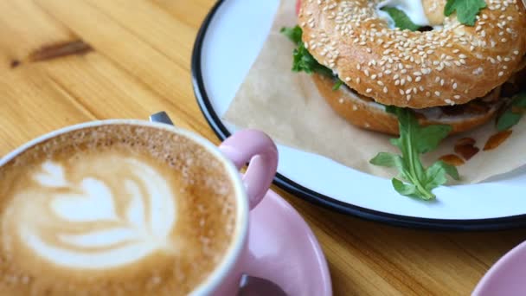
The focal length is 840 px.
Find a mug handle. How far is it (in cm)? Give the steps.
Pixel: (256, 159)
Opposite edges: (243, 130), (262, 198)
Span in pixels = √((262 - 243)² + (198 - 130)²) = 71 px
True span ≈ 2.6 cm
Distance = focal length · true span / span in pixels = 840 · 2.6 / 71 = 30.8 cm
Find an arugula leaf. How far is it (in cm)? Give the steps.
Pixel: (412, 158)
Opposite edges: (405, 108), (426, 199)
Span in pixels = √((426 - 405)² + (199 - 108)²) = 93 px
True span ≈ 4.5 cm
Distance = focal length · true span / span in pixels = 840 · 4.5 / 93 = 40.6 cm
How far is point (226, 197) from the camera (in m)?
0.296
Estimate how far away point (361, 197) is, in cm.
37.3
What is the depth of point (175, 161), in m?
0.305
